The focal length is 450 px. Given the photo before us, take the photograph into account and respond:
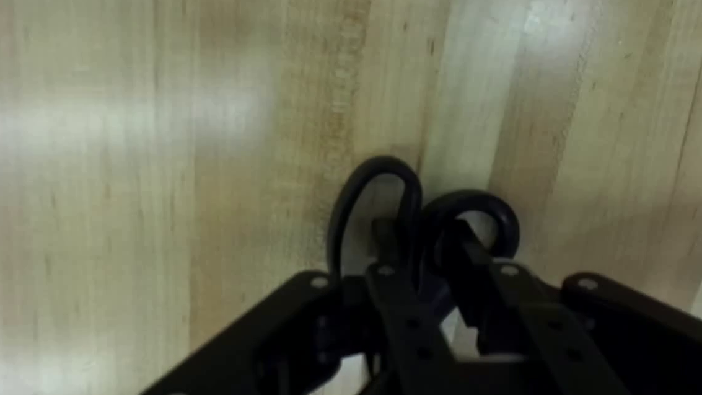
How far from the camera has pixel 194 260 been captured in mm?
163

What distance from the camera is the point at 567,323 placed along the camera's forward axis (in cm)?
9.8

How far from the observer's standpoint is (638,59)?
0.165m

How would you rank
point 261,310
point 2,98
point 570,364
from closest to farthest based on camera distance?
point 570,364
point 261,310
point 2,98

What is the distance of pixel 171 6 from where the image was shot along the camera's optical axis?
5.46 inches

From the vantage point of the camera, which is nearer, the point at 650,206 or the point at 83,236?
the point at 83,236

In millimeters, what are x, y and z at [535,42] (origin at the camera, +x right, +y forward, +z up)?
(63, 158, 53)

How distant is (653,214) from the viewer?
0.185 m

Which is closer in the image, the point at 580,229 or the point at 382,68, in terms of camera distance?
the point at 382,68

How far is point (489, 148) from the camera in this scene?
167 mm

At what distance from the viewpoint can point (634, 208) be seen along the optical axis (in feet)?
0.600

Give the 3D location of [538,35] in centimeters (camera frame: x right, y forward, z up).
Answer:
(6.4, 15.7, 5.5)

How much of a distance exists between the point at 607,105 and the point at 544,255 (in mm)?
61

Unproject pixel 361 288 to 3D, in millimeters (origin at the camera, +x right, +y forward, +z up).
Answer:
(3, 126, -25)

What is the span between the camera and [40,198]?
15.0cm

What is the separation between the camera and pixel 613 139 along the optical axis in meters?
0.173

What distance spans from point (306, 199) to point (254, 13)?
0.063 metres

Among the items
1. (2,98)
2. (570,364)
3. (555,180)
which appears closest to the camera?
(570,364)

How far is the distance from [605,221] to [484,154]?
6.0cm

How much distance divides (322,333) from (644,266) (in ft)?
0.495

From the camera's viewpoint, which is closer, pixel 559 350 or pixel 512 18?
pixel 559 350

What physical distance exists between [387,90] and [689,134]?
119mm
